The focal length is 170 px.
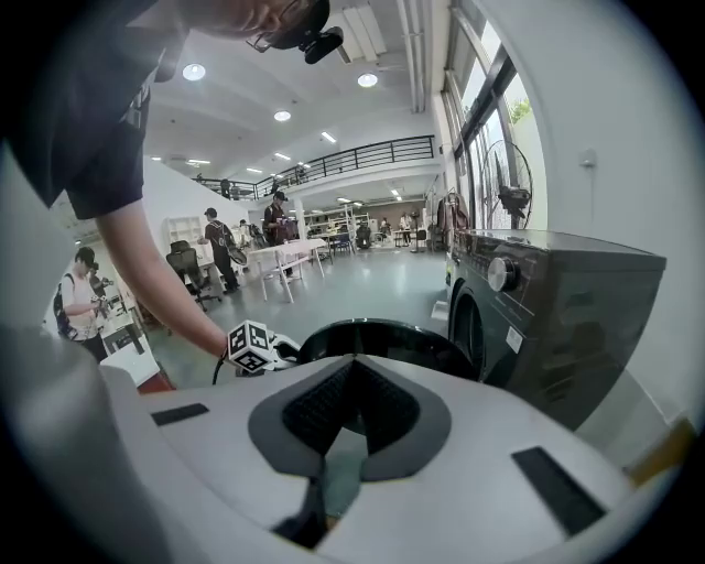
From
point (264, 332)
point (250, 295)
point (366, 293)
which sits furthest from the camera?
point (250, 295)

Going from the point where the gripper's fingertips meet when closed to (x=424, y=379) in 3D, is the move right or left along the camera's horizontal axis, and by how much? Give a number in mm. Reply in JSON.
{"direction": "right", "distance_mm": 42}

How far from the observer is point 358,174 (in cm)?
489.9

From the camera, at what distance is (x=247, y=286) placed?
10.144 feet

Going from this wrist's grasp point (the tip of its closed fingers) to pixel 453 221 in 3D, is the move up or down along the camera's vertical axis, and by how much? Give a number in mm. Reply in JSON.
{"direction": "up", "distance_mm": 1166}

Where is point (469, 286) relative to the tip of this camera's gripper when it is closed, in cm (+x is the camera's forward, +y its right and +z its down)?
(34.7, 35.2, -1.2)

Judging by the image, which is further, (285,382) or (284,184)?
(284,184)

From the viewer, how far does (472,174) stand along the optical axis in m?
2.668

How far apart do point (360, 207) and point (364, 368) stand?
239.37 inches

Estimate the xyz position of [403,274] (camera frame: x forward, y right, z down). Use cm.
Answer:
(282.6, 80.7, 1.8)

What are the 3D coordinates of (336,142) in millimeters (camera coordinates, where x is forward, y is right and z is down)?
(4635, -683, -4323)

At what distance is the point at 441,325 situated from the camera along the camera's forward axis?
1.374m

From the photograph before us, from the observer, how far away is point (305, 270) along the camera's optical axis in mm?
3737

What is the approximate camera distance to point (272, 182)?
18.513 ft

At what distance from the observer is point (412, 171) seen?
450.6 cm

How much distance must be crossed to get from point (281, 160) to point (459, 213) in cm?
599.4

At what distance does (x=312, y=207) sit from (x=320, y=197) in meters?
0.575

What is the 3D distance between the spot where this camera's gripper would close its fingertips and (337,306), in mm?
1913

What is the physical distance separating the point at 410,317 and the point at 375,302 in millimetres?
533

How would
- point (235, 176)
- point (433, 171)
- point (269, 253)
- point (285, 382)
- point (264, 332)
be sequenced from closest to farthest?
point (285, 382) → point (264, 332) → point (269, 253) → point (433, 171) → point (235, 176)

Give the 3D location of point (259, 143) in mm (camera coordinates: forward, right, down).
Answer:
(4433, -3417, -4547)

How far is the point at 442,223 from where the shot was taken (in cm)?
348.9

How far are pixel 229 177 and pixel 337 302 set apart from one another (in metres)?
7.103

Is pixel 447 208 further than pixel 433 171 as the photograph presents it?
No

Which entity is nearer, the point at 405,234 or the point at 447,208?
the point at 447,208

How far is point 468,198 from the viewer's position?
300.2cm

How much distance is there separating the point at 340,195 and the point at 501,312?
6021mm
